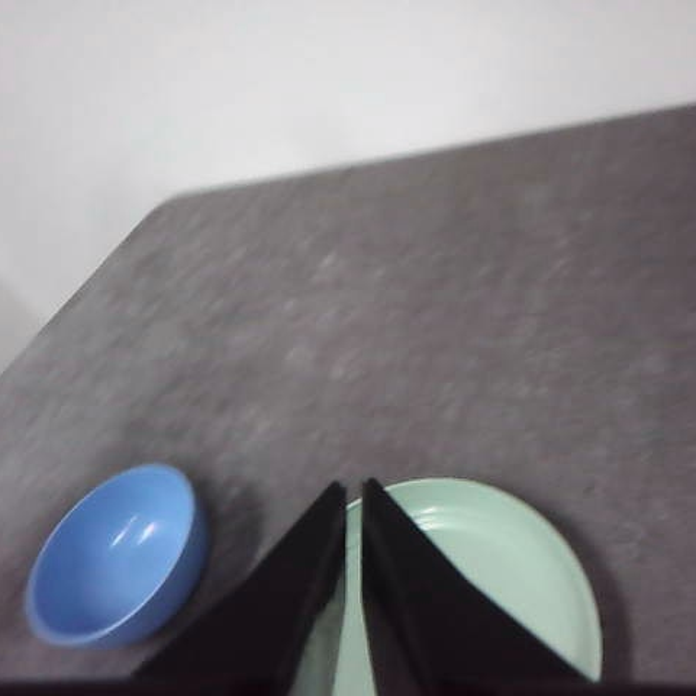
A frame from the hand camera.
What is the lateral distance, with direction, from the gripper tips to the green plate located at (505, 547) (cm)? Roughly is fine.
Right by 9 centimeters.
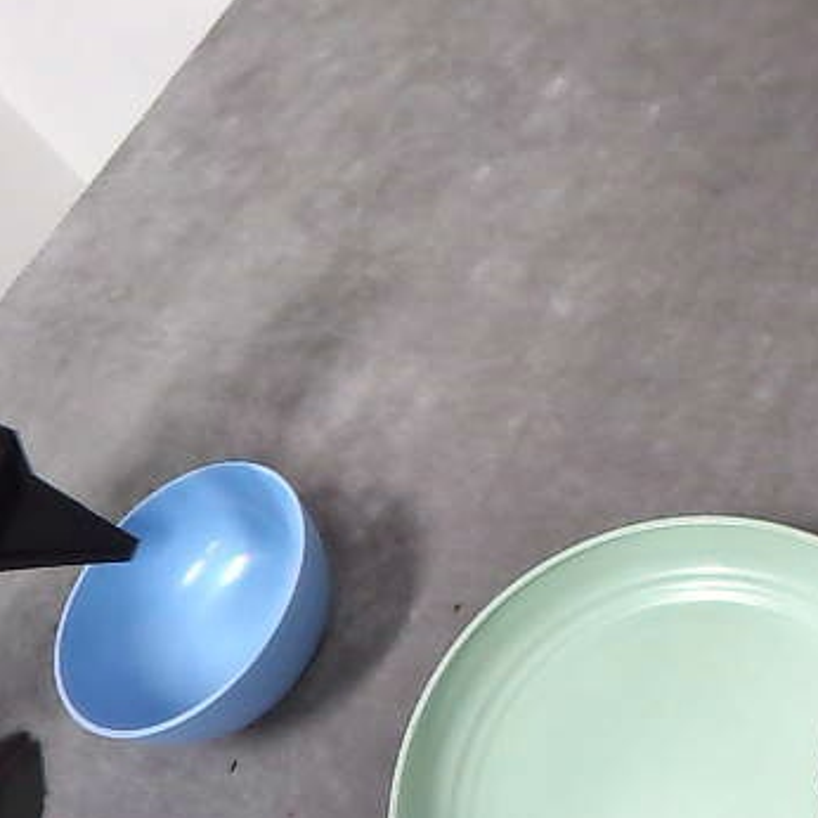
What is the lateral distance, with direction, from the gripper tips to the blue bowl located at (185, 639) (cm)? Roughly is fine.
Left by 12 centimeters.
